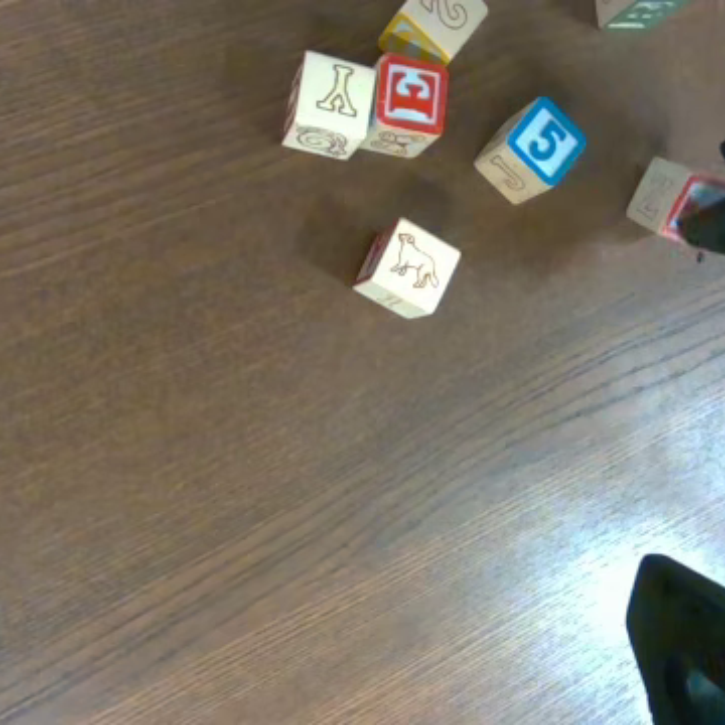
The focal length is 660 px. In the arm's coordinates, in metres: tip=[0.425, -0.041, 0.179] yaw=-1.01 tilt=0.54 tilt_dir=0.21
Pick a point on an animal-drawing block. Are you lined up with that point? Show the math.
Animal-drawing block: at (407, 266)
Where the gripper would land: (222, 463)
Offset right in the image ≈ 0.072 m
Offset up in the image ≈ 0.081 m
Image right, in the arm's axes = (cos(yaw), sin(yaw)) = (cos(-1.01), sin(-1.01)) = (0.532, -0.847)
Image up, in the arm's axes = (-sin(yaw), cos(yaw)) = (0.847, 0.532)
Move = offset right × image right + offset up × image up = 0.072 × (0.532, -0.847) + 0.081 × (0.847, 0.532) = (0.107, -0.018) m
New position = tip + move = (0.425, -0.041) + (0.107, -0.018) = (0.532, -0.059) m
Length of the move = √(0.107² + (-0.018)²) = 0.109 m
Lined up (within 0.02 m)? 0.109 ≥ 0.02, so no
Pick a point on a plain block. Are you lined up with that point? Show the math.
Plain block: at (329, 105)
Where the gripper would land: (222, 463)
Offset right in the image ≈ 0.038 m
Offset up in the image ≈ 0.145 m
Image right, in the arm's axes = (cos(yaw), sin(yaw)) = (cos(-1.01), sin(-1.01)) = (0.532, -0.847)
Image up, in the arm's axes = (-sin(yaw), cos(yaw)) = (0.847, 0.532)
Move = offset right × image right + offset up × image up = 0.038 × (0.532, -0.847) + 0.145 × (0.847, 0.532) = (0.143, 0.045) m
New position = tip + move = (0.425, -0.041) + (0.143, 0.045) = (0.568, 0.004) m
Length of the move = √(0.143² + 0.045²) = 0.150 m
Lined up (within 0.02 m)? 0.150 ≥ 0.02, so no
